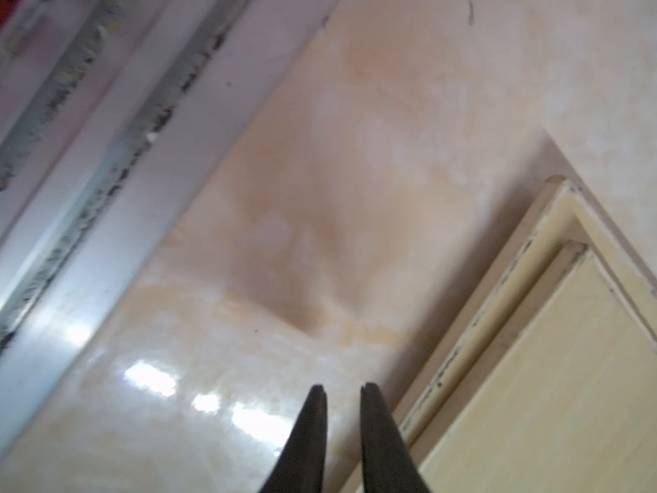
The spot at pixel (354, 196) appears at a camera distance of 10 centimeters.
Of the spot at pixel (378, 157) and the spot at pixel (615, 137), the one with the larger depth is the spot at pixel (615, 137).
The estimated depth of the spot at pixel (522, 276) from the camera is 11 centimeters.
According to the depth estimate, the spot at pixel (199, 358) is 10 centimeters from the camera.
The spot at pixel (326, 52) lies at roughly 9 centimeters from the camera.
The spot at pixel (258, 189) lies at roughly 9 centimeters from the camera.
